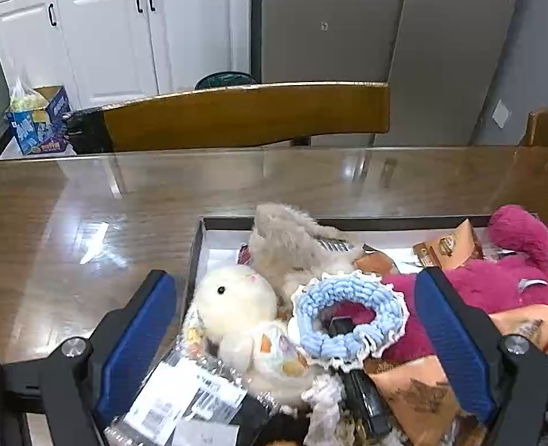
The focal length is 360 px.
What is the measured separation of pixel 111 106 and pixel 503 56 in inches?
54.35

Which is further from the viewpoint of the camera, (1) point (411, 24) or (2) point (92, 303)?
(1) point (411, 24)

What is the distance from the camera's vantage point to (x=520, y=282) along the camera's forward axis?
20.8 cm

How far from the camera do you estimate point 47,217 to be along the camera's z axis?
326 millimetres

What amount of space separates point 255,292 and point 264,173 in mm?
186

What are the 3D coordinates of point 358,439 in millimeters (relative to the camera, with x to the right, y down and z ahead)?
(40, 112, 156)

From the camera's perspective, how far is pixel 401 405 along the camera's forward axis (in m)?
0.161

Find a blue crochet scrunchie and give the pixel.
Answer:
[349, 318]

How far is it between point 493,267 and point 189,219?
0.263 metres

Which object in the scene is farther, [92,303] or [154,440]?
[92,303]

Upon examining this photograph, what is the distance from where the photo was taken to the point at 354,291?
0.202m

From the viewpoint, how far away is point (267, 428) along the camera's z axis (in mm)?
169

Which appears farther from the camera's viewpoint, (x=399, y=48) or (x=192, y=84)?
(x=192, y=84)

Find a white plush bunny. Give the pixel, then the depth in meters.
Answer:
[238,303], 0.206 meters

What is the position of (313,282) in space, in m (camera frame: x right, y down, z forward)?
(0.024, 0.037, 0.220)

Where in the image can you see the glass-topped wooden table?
(73, 227)

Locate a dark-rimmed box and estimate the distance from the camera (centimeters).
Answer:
(196,251), 26.2 centimeters

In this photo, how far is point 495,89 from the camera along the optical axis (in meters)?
1.176

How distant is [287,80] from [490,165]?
0.904 metres

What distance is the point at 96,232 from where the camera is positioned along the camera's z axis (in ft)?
1.043

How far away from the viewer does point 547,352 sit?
145 millimetres
